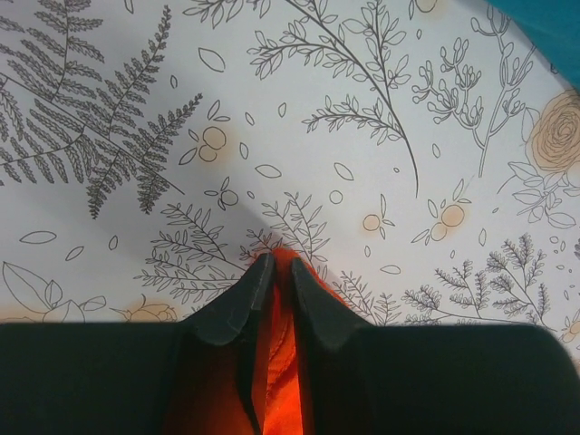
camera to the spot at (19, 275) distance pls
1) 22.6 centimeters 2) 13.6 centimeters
2
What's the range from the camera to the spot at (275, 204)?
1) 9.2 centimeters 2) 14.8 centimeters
2
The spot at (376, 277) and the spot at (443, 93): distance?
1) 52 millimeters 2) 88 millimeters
2
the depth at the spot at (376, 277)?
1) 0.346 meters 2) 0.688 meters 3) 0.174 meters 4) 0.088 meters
3
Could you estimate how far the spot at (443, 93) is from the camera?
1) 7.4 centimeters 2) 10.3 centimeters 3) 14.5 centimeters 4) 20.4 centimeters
3
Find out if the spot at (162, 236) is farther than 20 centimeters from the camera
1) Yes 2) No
2
